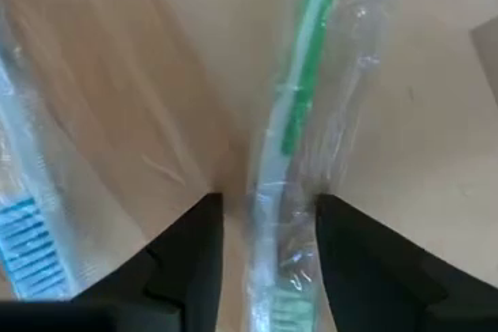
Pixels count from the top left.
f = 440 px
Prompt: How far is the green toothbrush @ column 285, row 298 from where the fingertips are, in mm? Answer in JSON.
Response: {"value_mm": 28}

